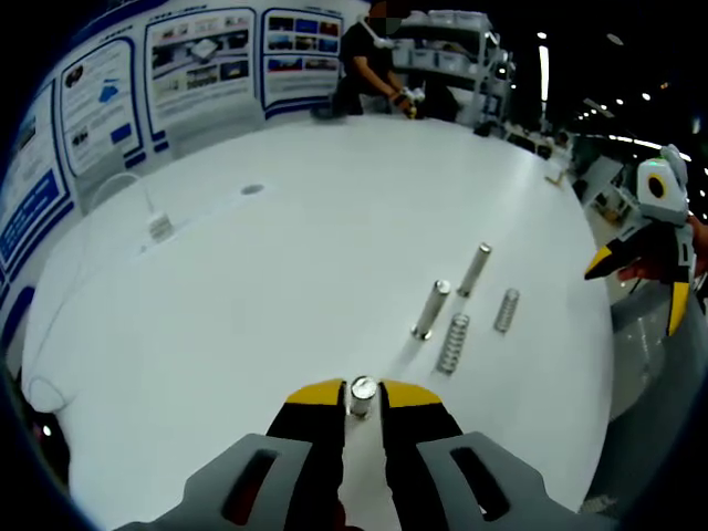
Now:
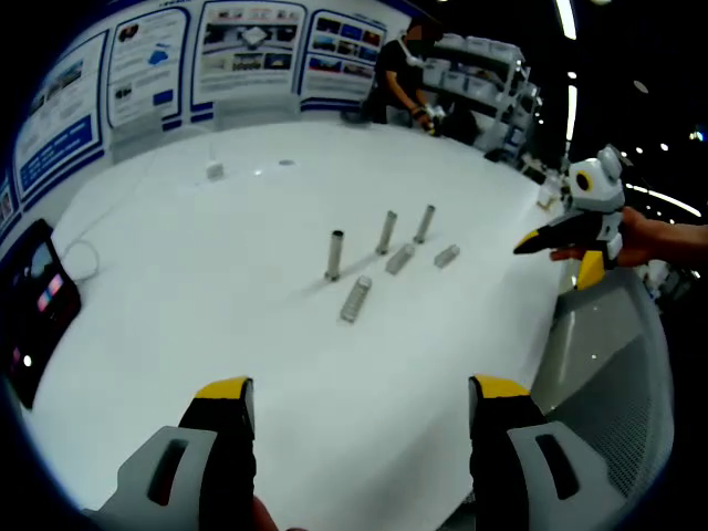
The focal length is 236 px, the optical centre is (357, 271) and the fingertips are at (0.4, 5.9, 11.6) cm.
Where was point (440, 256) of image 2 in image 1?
[501, 314]
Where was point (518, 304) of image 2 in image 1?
[588, 332]
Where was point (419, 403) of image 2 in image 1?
out of view
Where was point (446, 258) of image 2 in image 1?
[507, 313]
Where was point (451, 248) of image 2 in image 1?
[508, 294]
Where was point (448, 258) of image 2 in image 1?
[509, 311]
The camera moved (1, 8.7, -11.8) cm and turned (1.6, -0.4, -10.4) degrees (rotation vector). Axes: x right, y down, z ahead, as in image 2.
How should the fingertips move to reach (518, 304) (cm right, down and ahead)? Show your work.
Same point in image 1: (588, 332)
Lens distortion: too large to triangulate
Depth by eye ≈ 27.0 cm
Right of the camera ≈ 22.3 cm
Down from the camera ≈ 4.7 cm
From the fingertips = (right, down, depth) - fingertips = (22.3, 4.7, 27.0) - (0.4, 5.9, 11.6) = (21.9, -1.2, 15.4) cm
Between the fingers? no
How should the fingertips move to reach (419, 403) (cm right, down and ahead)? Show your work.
Same point in image 1: out of view, so can't triangulate
Depth by eye ≈ 16.4 cm
Right of the camera ≈ 5.0 cm
Down from the camera ≈ 10.7 cm
From the fingertips = (right, down, depth) - fingertips = (5.0, 10.7, 16.4) - (0.4, 5.9, 11.6) = (4.6, 4.8, 4.8) cm
Between the fingers? no
